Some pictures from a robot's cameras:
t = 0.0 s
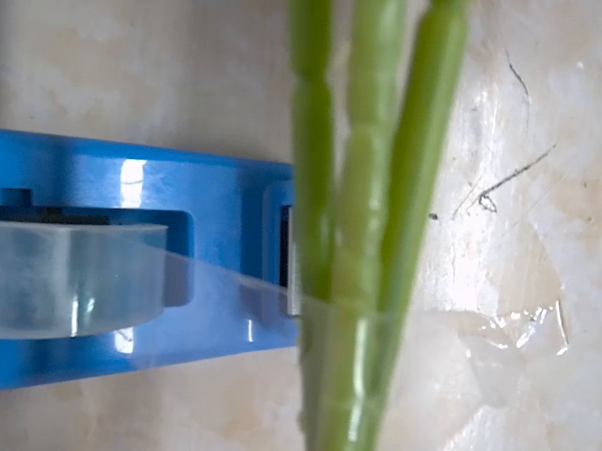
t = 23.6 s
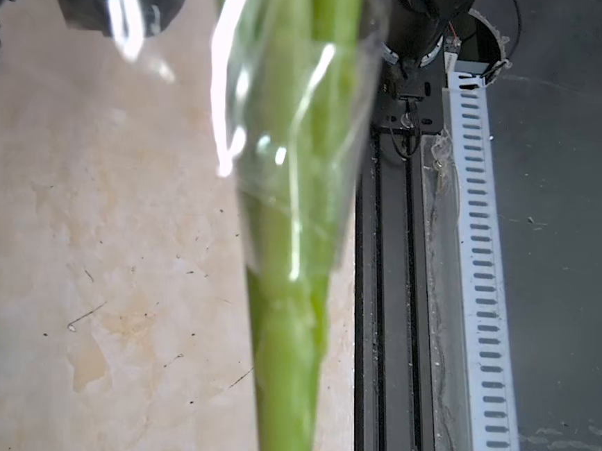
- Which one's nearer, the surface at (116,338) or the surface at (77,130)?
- I'd say the surface at (116,338).
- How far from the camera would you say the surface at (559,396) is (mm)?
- That's 394 mm.
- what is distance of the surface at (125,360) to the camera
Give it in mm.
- That's 363 mm.
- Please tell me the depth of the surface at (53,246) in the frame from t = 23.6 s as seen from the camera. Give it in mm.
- Approximately 388 mm.
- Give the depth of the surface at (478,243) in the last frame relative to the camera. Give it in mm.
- 435 mm from the camera.
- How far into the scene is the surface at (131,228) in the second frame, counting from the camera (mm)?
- Roughly 403 mm from the viewpoint.
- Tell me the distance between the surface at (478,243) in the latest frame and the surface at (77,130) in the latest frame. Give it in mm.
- 382 mm
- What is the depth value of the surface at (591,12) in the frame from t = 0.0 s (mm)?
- I'd say 180 mm.
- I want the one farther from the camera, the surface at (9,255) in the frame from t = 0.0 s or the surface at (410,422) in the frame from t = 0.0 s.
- My answer is the surface at (410,422) in the frame from t = 0.0 s.
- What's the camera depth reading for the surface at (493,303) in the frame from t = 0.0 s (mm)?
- Somewhere near 171 mm.
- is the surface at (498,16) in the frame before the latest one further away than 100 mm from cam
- Yep
